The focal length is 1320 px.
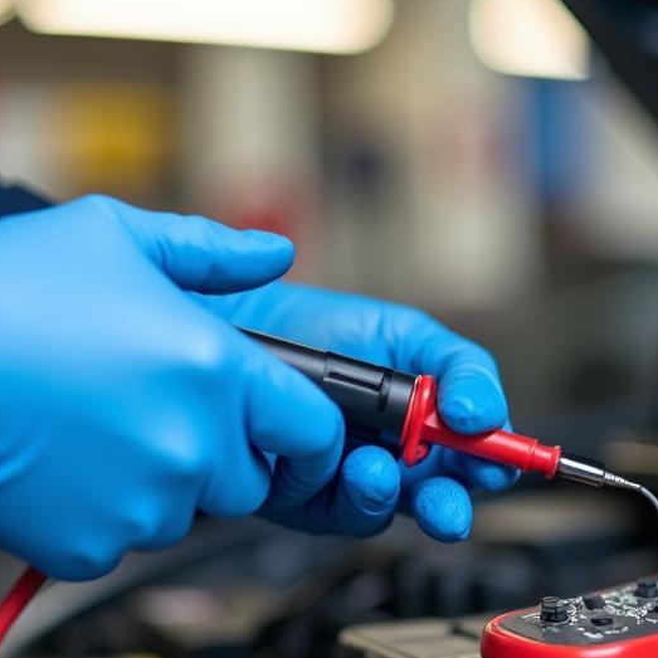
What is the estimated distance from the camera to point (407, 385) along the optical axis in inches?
35.1

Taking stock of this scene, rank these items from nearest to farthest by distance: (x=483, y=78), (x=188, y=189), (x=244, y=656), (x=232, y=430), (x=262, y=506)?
(x=232, y=430), (x=262, y=506), (x=244, y=656), (x=483, y=78), (x=188, y=189)

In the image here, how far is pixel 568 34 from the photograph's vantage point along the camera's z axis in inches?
311

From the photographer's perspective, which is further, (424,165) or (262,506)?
(424,165)

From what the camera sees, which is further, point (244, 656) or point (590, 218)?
point (590, 218)

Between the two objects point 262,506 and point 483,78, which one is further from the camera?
point 483,78

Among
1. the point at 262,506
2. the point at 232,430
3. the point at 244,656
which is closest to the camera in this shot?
the point at 232,430

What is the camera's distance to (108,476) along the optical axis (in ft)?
2.50

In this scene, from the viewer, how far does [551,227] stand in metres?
8.43

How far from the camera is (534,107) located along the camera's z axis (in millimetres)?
8400

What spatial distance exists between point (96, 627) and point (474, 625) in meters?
0.60

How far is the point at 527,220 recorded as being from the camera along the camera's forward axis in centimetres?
820

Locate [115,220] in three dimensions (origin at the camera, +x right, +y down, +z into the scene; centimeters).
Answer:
(-13, -7, 84)

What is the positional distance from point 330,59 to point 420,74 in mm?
1649

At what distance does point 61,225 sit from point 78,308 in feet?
0.25

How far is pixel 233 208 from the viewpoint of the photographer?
8.63 metres

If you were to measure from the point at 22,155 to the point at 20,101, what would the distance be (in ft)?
1.19

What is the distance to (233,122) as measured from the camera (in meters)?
8.85

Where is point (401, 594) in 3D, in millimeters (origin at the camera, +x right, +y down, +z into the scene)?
(72, 262, 1291)

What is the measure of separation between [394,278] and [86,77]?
8.77 feet

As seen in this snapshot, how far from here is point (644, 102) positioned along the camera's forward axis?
1.48m

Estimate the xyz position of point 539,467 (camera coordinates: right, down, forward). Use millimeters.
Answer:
(146, 96, 913)

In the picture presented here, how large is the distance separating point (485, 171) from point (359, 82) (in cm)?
151
